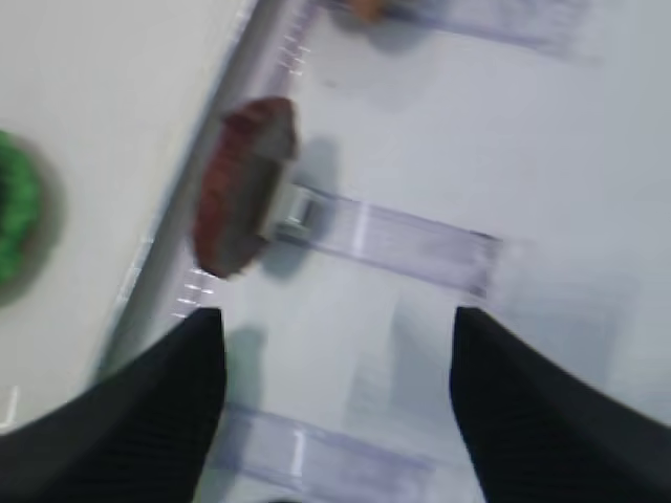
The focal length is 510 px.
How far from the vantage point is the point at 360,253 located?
0.931ft

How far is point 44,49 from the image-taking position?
0.324m

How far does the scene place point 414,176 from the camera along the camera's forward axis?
0.287 m

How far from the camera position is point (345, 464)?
0.885ft

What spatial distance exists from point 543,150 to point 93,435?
0.269m

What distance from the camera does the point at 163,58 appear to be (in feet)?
1.029

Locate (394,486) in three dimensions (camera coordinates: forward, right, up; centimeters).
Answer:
(26.6, 2.9, -13.0)

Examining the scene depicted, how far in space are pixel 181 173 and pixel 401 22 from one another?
6.04 inches

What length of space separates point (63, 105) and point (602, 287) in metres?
0.328

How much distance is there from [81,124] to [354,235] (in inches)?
7.10

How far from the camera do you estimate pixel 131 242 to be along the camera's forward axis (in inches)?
11.71

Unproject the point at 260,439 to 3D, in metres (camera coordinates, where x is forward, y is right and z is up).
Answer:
(0.275, -0.042, -0.109)

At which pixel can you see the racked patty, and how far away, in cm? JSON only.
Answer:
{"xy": [243, 183], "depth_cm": 21.0}

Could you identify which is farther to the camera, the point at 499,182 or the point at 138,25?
the point at 138,25

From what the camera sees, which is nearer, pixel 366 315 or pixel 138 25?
pixel 366 315

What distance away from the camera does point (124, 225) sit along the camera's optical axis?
299 mm

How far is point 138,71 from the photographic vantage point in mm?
314

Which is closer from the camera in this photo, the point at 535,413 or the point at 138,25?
the point at 535,413
